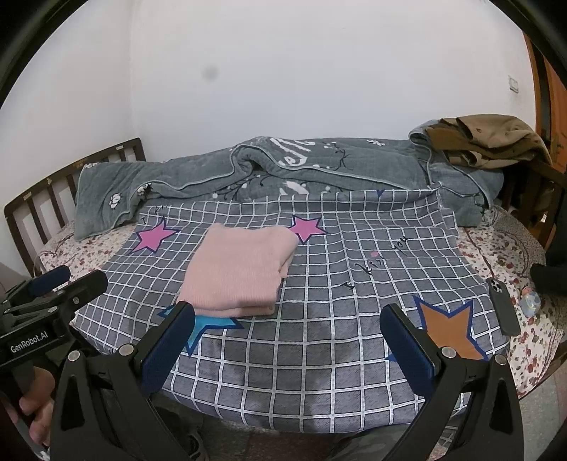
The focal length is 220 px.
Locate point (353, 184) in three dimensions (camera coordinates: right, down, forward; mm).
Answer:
(201, -175, 631)

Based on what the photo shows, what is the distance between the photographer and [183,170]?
2.480 ft

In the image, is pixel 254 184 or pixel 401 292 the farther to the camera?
pixel 254 184

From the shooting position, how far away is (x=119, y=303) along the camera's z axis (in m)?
0.374

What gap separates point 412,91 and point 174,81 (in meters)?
1.233

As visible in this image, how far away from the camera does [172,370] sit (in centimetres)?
28.8

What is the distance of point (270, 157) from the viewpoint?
0.678 meters

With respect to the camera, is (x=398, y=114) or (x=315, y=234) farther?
(x=398, y=114)

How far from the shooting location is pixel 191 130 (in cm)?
100.7

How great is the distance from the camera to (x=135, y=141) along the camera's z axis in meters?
1.017

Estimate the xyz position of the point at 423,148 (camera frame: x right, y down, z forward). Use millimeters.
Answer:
(460, -317, 591)

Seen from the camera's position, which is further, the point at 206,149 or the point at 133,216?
the point at 206,149

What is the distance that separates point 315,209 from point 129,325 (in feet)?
1.896

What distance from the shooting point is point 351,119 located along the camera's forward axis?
2.808 feet

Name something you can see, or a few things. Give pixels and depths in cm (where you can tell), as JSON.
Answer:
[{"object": "pink ribbed garment", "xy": [239, 271], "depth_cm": 37.0}, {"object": "rumpled grey quilt", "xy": [269, 166], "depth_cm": 68.8}, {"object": "dark phone", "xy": [503, 306]}]

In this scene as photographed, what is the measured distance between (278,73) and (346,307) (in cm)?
100.9

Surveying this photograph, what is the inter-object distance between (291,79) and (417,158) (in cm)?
65.5

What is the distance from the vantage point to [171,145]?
3.508ft
